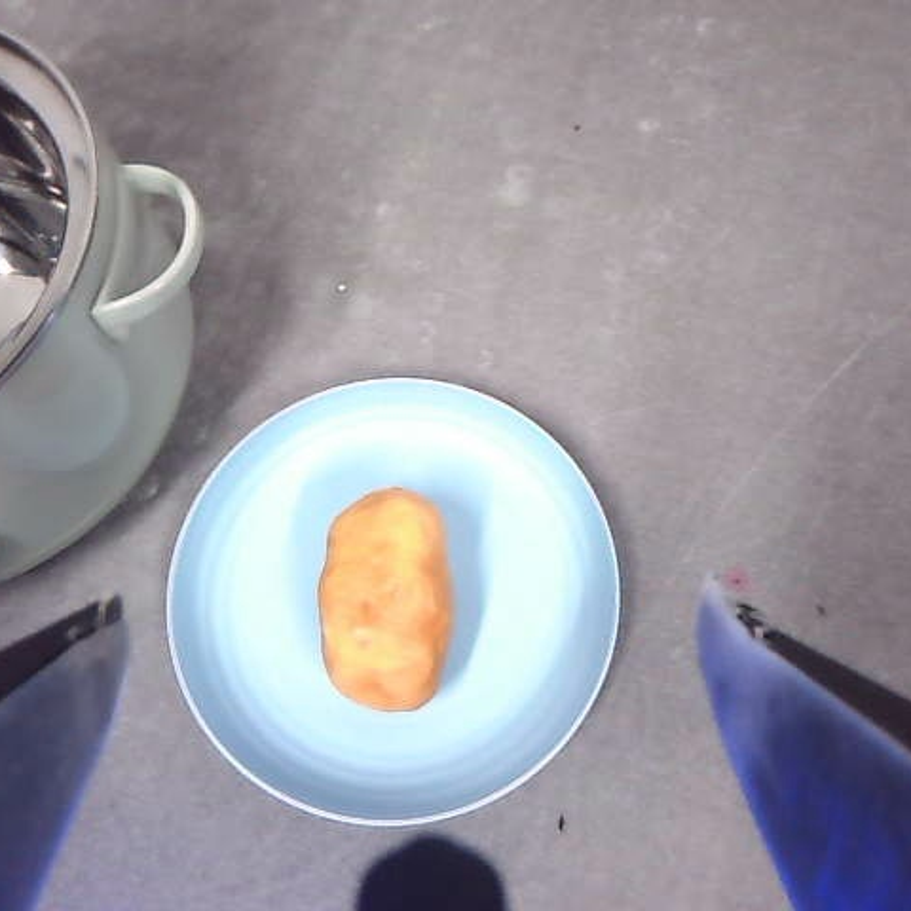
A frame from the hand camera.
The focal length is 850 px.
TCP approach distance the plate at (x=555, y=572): 23.3 centimeters.
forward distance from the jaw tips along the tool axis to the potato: 18.3 centimeters.
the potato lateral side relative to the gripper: Left.
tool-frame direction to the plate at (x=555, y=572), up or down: Down.
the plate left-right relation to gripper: Right.
